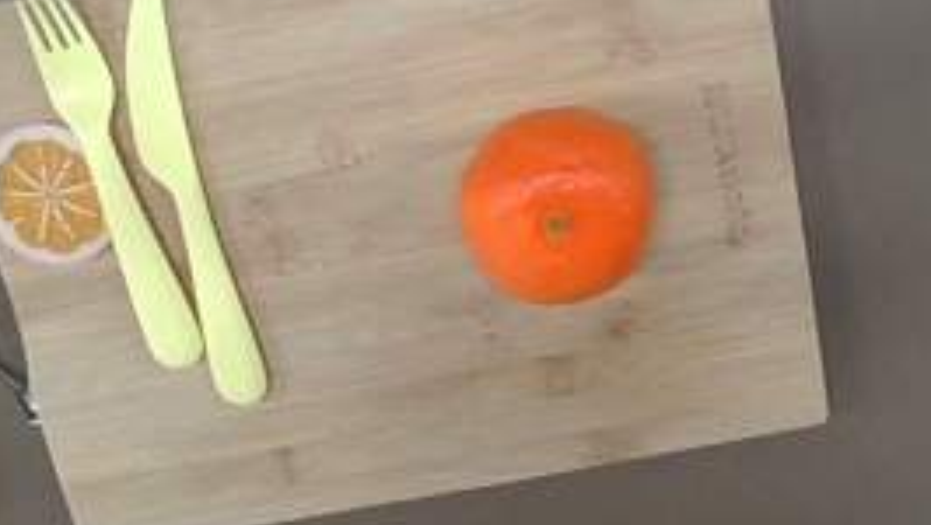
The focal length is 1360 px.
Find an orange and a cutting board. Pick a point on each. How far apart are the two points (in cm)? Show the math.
Orange: at (554, 201), depth ≈ 48.9 cm
Cutting board: at (351, 61), depth ≈ 53.0 cm
Difference across the image ≈ 9.8 cm
Depth difference = 53.0 - 48.9 = 4.1 cm
Straight-line distance = sqrt(difference across the image^2 + depth difference^2) = sqrt(9.8^2 + 4.1^2) = 10.6 cm
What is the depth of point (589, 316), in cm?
56.3
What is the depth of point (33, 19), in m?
0.52
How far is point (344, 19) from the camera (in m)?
0.53
